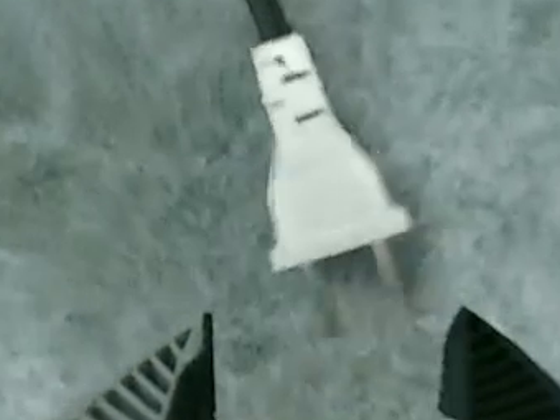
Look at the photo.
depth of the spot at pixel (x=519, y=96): 13.1 cm
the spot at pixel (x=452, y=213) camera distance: 13.8 cm
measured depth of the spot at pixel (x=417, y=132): 13.5 cm
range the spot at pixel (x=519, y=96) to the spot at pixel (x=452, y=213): 2.4 cm
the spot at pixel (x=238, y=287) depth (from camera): 14.7 cm
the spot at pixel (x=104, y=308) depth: 15.3 cm
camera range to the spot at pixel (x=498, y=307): 14.0 cm
